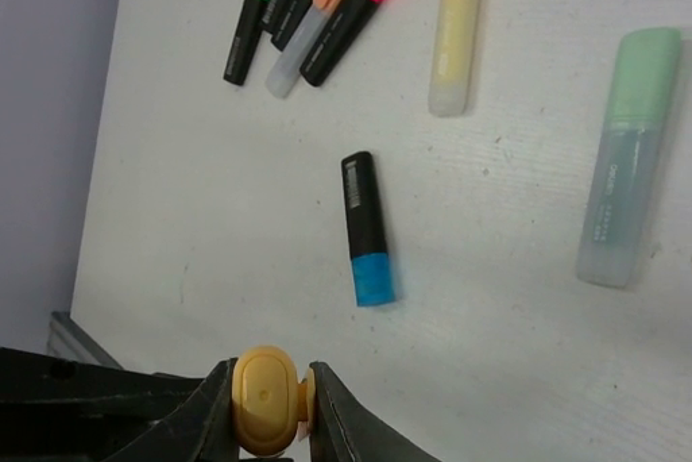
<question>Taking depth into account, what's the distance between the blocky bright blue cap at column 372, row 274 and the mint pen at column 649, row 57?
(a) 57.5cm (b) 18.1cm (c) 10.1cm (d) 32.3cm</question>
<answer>(b) 18.1cm</answer>
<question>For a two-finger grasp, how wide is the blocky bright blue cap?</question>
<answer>2.5cm</answer>
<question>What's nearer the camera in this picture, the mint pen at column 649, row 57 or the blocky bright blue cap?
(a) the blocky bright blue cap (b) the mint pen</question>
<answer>(b) the mint pen</answer>
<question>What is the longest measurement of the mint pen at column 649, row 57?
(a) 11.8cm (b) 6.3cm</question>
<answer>(a) 11.8cm</answer>
